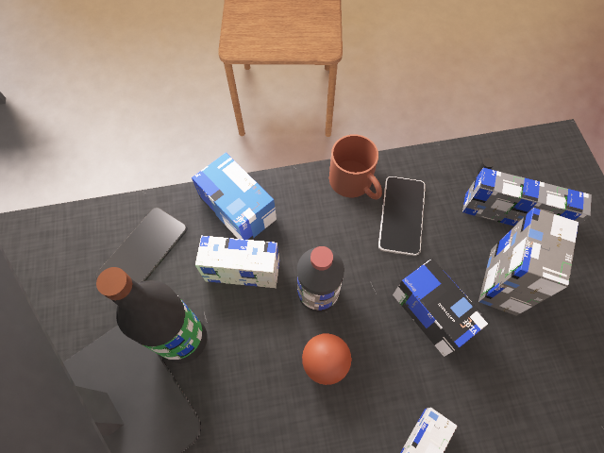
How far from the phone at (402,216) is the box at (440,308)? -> about 19.8 cm
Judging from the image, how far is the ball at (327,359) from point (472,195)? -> about 37.3 cm
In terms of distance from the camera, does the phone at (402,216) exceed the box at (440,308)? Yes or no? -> yes
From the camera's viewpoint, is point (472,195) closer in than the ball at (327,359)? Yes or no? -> no
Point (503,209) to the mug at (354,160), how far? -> about 27.6 cm
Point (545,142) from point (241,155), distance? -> about 132.5 cm
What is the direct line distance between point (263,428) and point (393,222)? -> about 39.8 cm
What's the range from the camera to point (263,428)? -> about 67.8 cm
